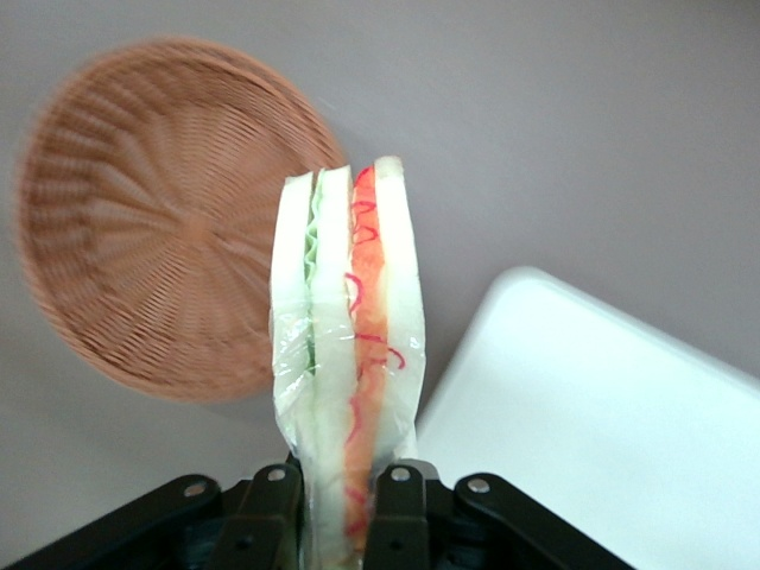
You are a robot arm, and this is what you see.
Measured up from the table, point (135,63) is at 49 mm.
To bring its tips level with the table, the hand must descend 266 mm.
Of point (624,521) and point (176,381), point (624,521) is lower.
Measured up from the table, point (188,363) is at 30 mm.
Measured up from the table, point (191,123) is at 16 mm.
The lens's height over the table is 419 mm.
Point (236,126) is 18 mm above the table.
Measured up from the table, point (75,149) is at 31 mm.
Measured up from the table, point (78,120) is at 40 mm.
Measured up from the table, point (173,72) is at 41 mm.
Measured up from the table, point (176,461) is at 0 mm.
